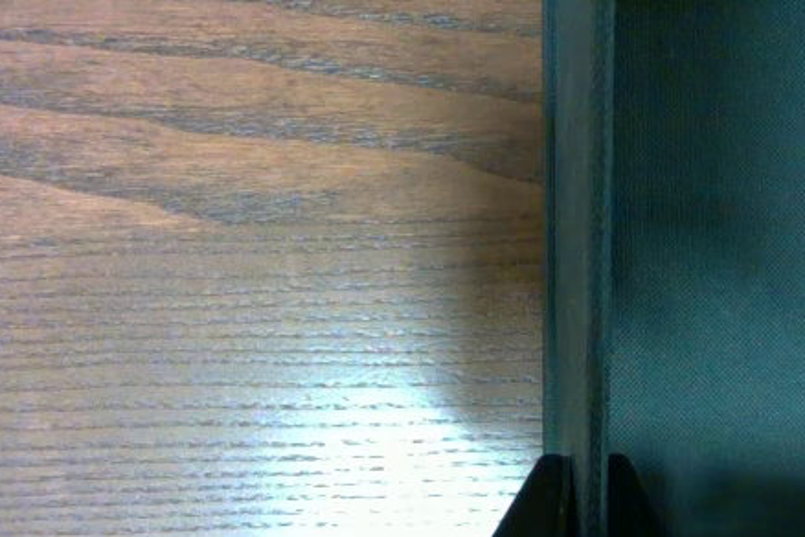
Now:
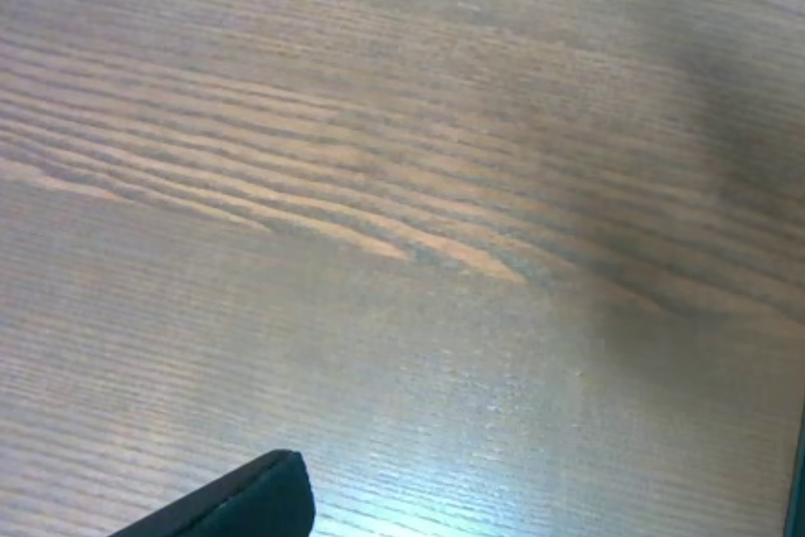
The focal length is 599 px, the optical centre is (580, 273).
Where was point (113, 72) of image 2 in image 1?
out of view
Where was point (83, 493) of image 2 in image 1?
out of view
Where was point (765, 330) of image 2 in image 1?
[428, 208]
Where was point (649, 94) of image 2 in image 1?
out of view
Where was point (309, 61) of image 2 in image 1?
out of view
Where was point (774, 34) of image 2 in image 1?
out of view
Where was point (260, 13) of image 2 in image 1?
out of view
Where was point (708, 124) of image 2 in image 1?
out of view
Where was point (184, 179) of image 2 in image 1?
out of view
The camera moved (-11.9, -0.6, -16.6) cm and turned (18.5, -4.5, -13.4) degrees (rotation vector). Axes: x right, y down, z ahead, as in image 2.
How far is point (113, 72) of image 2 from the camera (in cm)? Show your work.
In image 1: out of view, so can't triangulate
Depth by eye: about 32.9 cm
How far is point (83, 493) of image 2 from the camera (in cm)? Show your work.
In image 1: out of view, so can't triangulate
Depth by eye: about 27.6 cm
